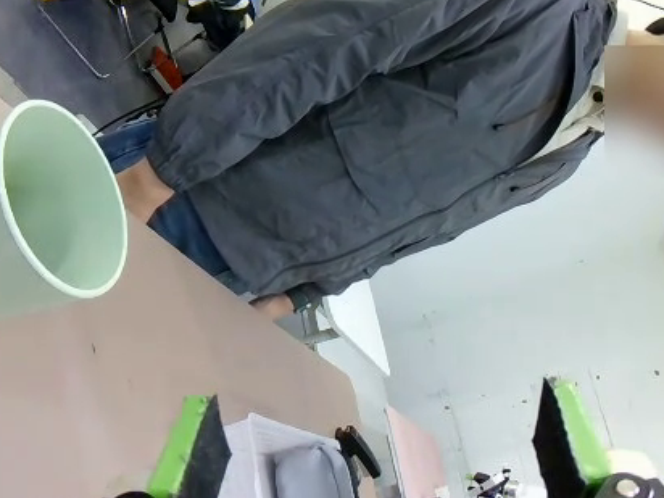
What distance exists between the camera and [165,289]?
617mm

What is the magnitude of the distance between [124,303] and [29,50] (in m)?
1.628

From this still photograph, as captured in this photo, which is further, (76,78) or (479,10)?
(76,78)

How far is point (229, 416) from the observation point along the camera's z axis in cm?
65.2

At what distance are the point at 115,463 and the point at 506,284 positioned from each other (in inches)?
138.88

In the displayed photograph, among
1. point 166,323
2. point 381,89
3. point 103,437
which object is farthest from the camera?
point 381,89

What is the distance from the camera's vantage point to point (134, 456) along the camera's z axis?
0.455 metres

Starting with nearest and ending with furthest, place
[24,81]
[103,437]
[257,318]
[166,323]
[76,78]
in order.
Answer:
1. [103,437]
2. [166,323]
3. [257,318]
4. [24,81]
5. [76,78]

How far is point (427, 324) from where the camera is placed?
12.219 feet

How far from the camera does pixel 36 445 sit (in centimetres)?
35.2

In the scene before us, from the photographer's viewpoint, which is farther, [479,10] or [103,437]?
[479,10]

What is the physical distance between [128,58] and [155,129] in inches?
80.32

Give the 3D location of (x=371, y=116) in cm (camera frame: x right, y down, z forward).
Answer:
(4.8, -16.1, 69.5)

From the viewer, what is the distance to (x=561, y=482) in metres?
0.107

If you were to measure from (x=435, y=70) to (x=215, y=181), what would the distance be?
1.021 ft

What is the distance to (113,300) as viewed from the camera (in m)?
0.512

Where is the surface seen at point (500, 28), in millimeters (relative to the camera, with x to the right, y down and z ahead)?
(201, -265, 644)

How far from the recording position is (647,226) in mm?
3251

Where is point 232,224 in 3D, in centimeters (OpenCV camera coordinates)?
(-13.0, -3.2, 75.4)

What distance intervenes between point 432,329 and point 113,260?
3.563m

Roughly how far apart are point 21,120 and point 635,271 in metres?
3.789

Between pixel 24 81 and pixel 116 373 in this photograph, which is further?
pixel 24 81

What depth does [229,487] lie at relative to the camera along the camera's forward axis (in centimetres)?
51.5
